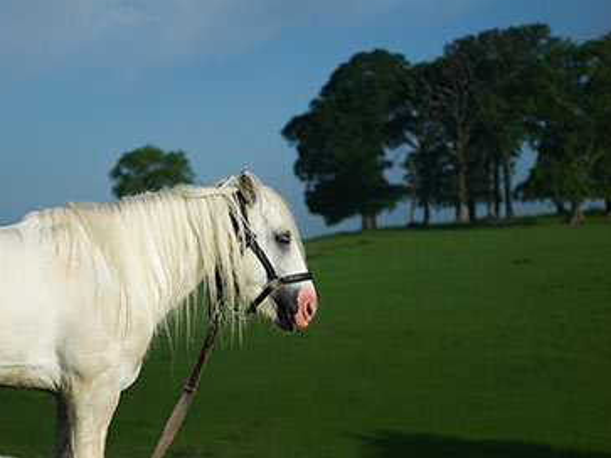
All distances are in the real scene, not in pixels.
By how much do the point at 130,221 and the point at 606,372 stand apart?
3305 centimetres

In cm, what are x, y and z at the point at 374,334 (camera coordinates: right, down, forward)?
(349, 538, 4105)

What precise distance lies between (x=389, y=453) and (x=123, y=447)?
9.09 metres

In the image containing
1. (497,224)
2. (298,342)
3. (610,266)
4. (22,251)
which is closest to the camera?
(22,251)

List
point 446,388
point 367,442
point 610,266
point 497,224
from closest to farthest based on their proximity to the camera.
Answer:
point 367,442
point 446,388
point 610,266
point 497,224

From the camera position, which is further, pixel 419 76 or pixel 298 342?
pixel 419 76

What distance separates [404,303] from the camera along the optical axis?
4561cm

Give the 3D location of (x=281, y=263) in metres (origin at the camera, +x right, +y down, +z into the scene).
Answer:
(-0.17, 0.24, 5.61)

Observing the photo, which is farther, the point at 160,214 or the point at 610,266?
the point at 610,266

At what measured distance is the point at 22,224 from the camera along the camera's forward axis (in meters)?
5.12

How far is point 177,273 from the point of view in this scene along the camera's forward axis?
5.47 metres

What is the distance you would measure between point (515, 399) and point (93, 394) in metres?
29.8

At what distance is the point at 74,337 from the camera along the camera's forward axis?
4875 mm

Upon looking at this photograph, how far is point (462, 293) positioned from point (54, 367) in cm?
4317

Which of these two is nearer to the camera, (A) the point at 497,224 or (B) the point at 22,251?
(B) the point at 22,251

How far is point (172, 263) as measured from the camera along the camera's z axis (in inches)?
214

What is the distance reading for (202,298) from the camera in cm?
578

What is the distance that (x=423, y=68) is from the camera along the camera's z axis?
267 feet

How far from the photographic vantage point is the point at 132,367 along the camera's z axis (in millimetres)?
5175

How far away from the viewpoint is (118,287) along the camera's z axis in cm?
508

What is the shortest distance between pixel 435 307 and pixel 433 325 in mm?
3055

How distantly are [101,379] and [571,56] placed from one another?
77.8 metres

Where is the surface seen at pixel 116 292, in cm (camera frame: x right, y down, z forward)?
(-122, 41, 506)
